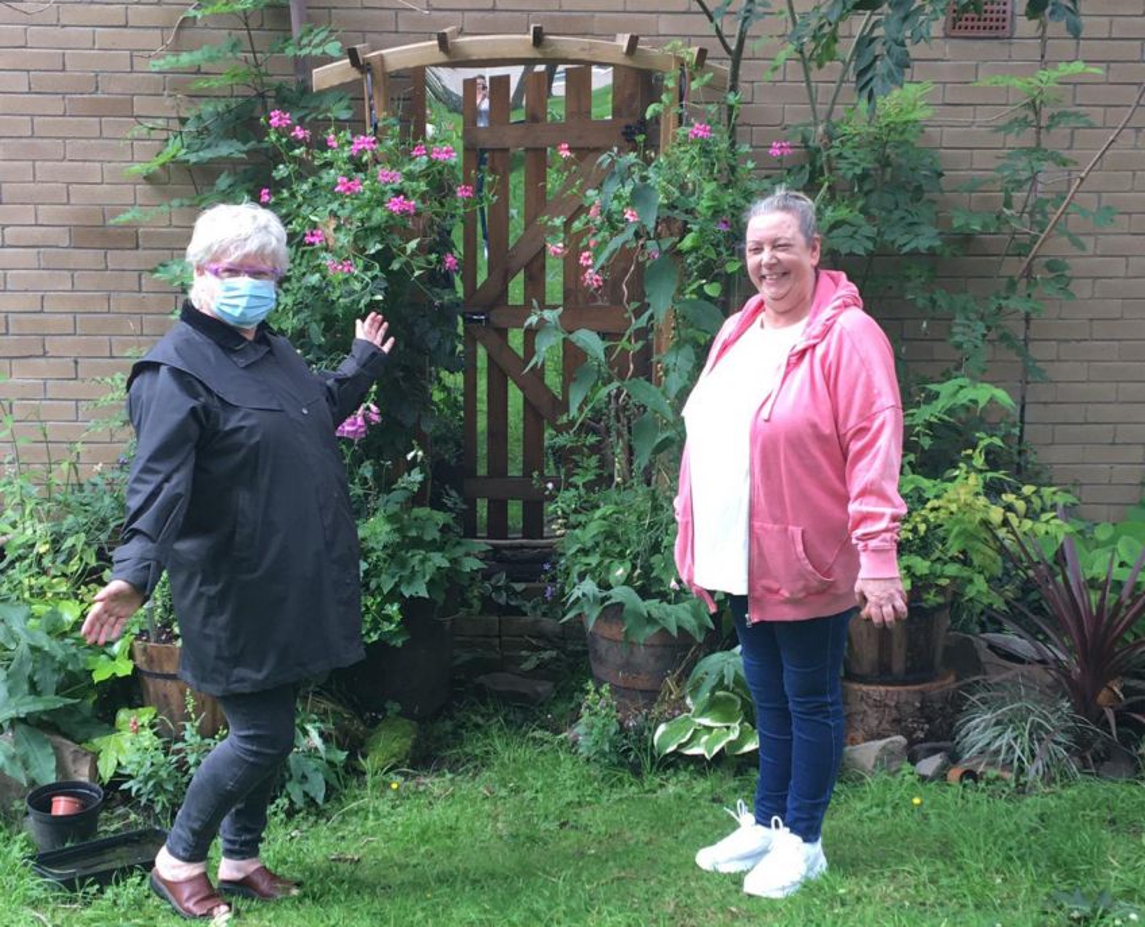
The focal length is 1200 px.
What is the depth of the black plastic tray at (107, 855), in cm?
330.9
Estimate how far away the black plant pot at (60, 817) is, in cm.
341.8
